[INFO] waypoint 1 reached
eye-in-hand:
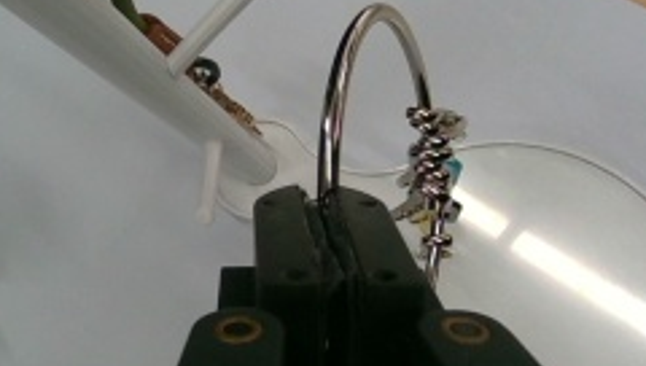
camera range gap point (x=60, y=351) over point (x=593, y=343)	73mm.
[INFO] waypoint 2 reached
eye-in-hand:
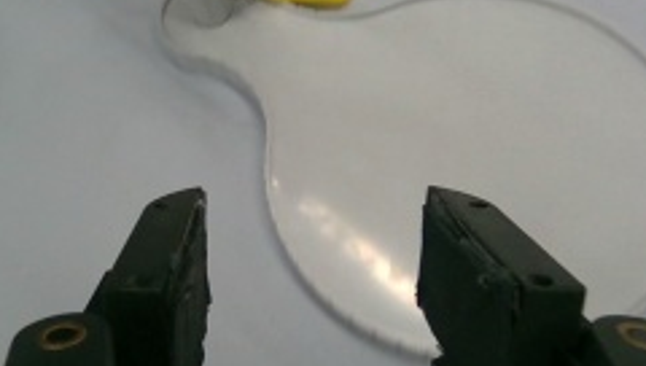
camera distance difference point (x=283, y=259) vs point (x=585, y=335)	174mm.
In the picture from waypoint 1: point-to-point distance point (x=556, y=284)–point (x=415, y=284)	223mm.
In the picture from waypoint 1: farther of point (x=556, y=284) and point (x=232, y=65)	Point (x=232, y=65).
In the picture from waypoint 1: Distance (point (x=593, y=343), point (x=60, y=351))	291mm.
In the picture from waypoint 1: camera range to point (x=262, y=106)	347mm.
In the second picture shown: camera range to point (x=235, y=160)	272mm.
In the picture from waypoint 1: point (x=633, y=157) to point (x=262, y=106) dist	194mm.
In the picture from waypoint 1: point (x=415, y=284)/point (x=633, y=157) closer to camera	Point (x=415, y=284).
